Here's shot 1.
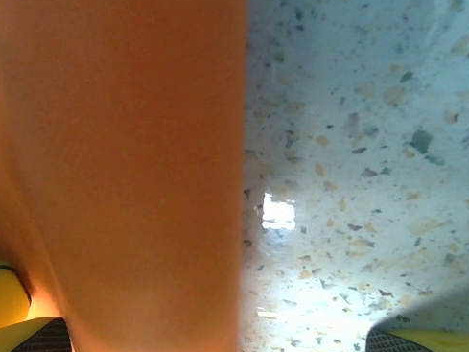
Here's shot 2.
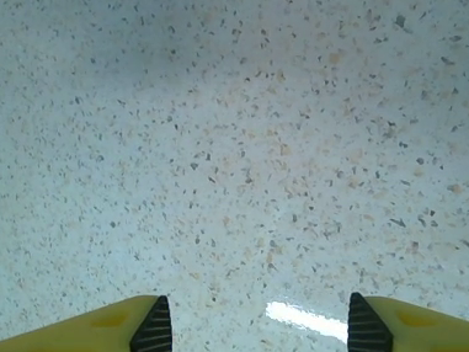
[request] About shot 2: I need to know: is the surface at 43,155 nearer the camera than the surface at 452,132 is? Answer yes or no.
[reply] no
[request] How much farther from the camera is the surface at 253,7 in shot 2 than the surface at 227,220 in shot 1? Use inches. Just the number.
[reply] 4.6
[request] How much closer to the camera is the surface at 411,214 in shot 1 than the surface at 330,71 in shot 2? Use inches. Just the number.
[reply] 4.1
